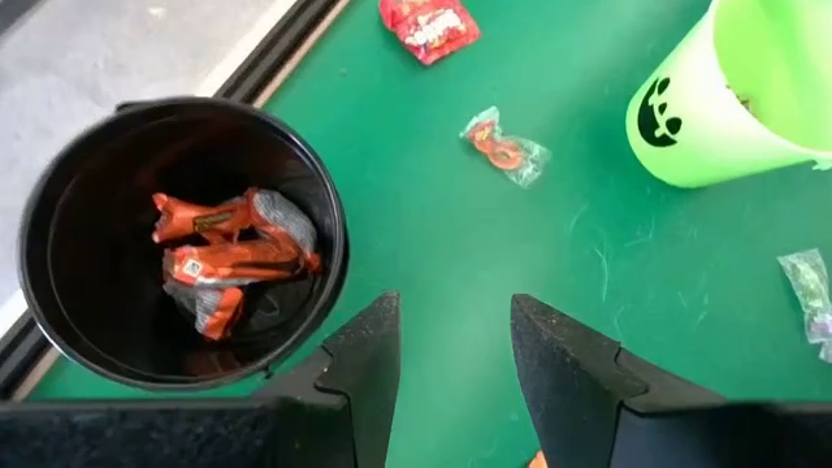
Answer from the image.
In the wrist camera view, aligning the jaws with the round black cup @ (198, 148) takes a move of 14.5 centimeters left and 2.0 centimeters up.
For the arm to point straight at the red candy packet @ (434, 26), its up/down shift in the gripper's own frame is 10.4 centimeters up.
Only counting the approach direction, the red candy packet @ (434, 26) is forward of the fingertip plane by 31.3 centimeters.
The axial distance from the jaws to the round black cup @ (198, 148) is 16.0 centimeters.
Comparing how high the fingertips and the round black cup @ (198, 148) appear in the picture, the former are lower.
